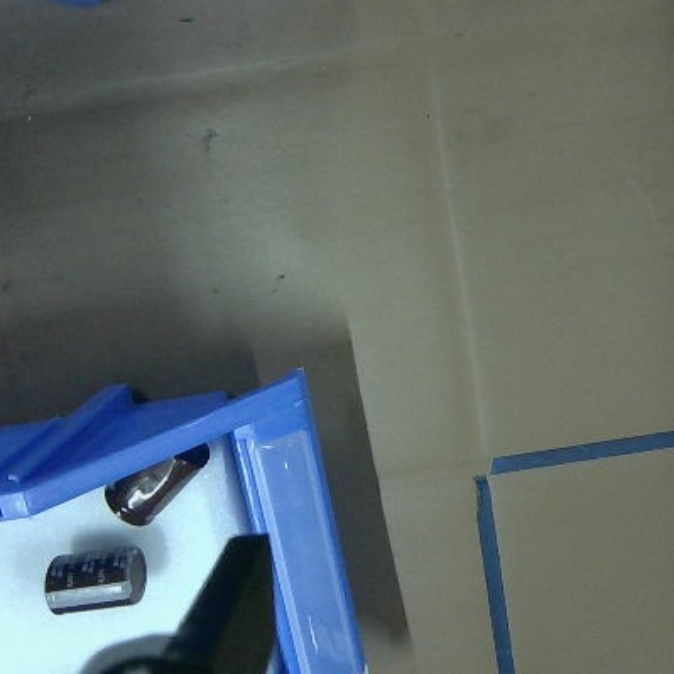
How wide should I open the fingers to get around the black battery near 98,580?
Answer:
To fit around the black battery near 98,580, the fingers should spread 2.9 cm.
